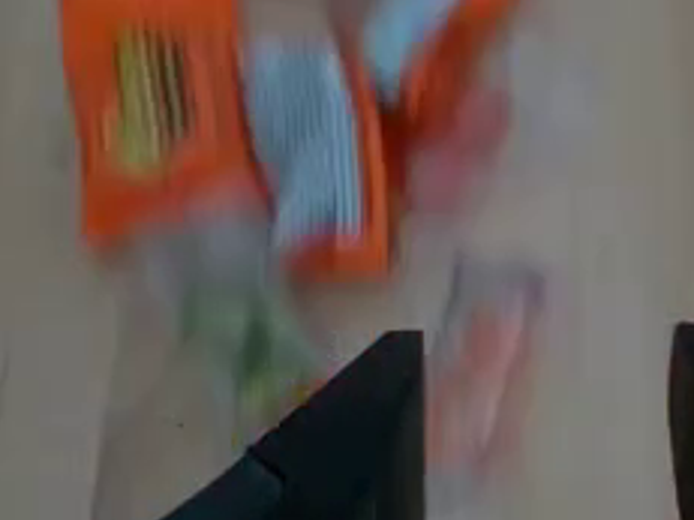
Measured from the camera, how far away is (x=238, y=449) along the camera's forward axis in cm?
25.1

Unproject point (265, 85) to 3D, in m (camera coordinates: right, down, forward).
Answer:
(-0.022, -0.048, 0.271)

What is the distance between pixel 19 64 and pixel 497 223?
15.3 centimetres

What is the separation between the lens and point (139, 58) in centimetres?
27.9

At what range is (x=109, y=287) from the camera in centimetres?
27.3

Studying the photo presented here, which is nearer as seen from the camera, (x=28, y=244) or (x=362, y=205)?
(x=362, y=205)

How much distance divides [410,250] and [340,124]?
3.9 cm

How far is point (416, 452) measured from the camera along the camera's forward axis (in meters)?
0.094

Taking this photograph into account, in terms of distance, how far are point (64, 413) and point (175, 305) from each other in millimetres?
40

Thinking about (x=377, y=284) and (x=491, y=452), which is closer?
(x=491, y=452)

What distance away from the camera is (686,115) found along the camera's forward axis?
0.883ft

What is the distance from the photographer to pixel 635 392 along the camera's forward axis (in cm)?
24.5

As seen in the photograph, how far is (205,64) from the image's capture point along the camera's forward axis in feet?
0.913

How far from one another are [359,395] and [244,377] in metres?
0.165

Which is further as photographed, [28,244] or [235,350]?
[28,244]

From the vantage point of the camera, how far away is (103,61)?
0.917 feet

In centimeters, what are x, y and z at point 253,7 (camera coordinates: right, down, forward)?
(-2.8, -7.7, 29.8)

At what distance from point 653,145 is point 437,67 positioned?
0.212ft

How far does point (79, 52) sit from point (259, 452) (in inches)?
8.90

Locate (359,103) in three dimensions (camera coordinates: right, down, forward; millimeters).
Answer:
(4, -41, 257)

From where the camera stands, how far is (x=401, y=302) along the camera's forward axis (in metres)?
0.259
